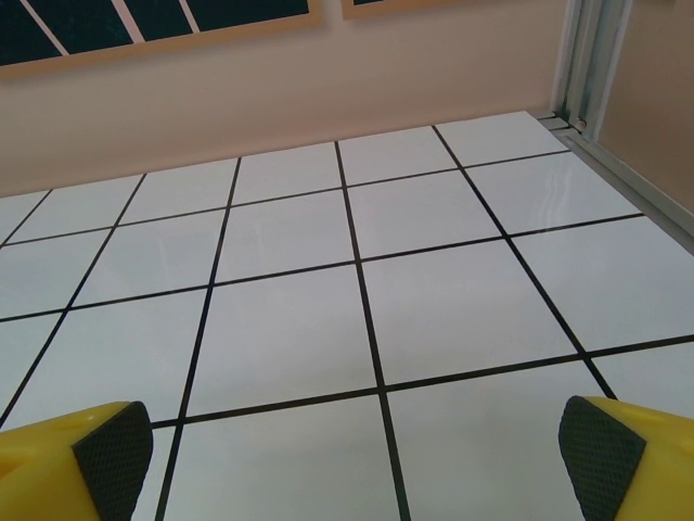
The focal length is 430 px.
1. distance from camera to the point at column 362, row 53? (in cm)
42.7 centimetres.
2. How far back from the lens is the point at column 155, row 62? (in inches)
16.3 inches.
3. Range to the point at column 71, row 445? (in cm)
7.1 centimetres.
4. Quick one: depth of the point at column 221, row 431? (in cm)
20.2 centimetres.
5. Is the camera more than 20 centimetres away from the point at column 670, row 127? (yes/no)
Yes.
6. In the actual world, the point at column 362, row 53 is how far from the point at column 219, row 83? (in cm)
14.7 centimetres.
